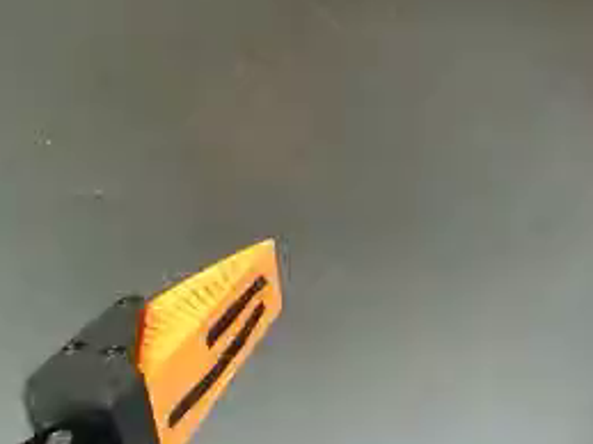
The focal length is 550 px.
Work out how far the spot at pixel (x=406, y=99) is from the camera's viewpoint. Approximately 6.3 inches.
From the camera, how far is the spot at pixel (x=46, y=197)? Approximately 8.1 inches.
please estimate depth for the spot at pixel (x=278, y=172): Approximately 7.4 inches.
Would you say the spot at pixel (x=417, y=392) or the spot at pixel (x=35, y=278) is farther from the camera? The spot at pixel (x=417, y=392).
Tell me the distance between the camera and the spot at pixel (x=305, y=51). Approximately 6.0 inches.
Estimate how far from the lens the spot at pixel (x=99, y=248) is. Approximately 8.8 inches.
